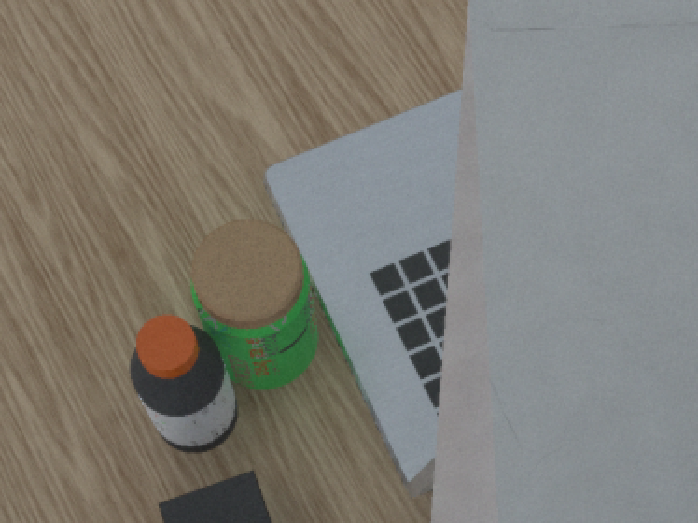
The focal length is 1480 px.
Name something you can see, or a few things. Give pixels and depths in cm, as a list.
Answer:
- jar [256,303]: 76.4 cm
- bottle [183,385]: 76.2 cm

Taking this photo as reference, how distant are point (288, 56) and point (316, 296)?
0.553 feet

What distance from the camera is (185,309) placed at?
0.884 metres

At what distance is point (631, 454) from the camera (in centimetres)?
21.4

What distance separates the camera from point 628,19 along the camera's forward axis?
0.243 meters

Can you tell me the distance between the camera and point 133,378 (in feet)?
2.549

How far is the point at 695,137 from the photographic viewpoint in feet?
0.768

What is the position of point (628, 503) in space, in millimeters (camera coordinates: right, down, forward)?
(40, 35, 211)

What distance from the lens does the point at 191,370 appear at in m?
0.760

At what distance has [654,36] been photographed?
0.793 feet

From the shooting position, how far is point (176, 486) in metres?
0.841

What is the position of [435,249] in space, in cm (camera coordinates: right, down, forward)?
(5.2, -0.7, 87.9)
